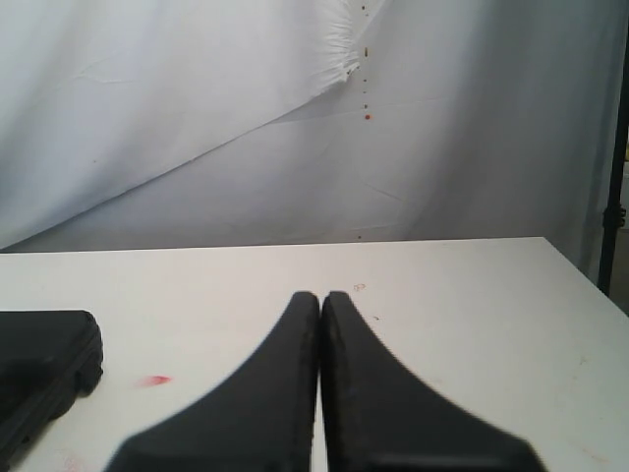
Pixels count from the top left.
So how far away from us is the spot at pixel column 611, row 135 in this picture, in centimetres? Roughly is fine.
89 centimetres
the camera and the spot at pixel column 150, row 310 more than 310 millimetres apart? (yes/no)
Yes
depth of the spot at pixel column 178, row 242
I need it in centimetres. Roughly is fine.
98 centimetres
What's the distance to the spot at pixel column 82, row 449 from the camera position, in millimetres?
379 millimetres
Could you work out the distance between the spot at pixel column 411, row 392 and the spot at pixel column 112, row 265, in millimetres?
667 millimetres
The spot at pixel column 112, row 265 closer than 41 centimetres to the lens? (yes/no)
No
